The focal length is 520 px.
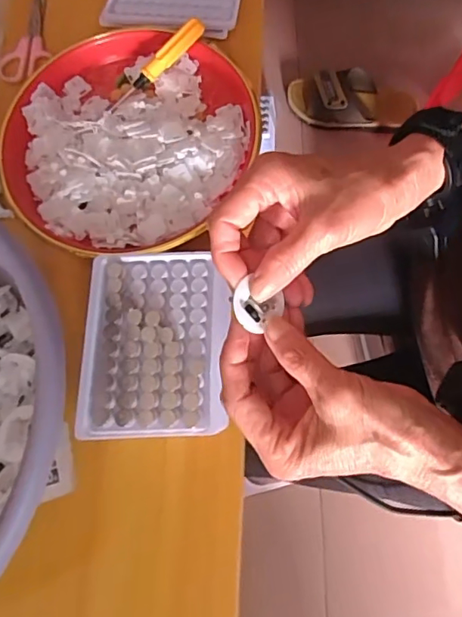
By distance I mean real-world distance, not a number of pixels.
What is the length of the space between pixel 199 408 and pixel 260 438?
10.8 cm

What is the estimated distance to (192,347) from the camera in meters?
0.393

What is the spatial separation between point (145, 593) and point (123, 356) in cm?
15.8

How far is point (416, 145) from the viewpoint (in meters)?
0.281

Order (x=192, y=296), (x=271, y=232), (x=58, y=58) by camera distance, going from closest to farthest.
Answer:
(x=271, y=232) < (x=192, y=296) < (x=58, y=58)

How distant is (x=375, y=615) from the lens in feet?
2.726

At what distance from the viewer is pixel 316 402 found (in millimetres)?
273

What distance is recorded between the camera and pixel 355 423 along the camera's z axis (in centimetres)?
26.4

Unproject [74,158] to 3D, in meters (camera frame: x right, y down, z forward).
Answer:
(-0.132, -0.135, 0.448)

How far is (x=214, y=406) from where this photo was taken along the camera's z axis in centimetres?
38.7

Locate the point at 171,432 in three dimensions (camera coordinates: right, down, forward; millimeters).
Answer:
(-37, 78, 384)

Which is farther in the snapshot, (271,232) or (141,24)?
(141,24)

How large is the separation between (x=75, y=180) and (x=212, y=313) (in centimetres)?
16.6

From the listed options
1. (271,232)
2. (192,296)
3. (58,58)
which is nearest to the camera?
(271,232)

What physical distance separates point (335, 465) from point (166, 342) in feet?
0.539

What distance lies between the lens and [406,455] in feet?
0.865

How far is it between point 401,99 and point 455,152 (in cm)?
76.7

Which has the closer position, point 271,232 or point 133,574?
point 271,232

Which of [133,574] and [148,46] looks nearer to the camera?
[133,574]

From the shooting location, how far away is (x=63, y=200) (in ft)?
1.457

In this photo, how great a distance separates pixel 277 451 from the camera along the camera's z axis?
0.280m

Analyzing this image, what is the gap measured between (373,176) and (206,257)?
169 mm

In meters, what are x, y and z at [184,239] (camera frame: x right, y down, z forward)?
(-0.034, -0.060, 0.414)
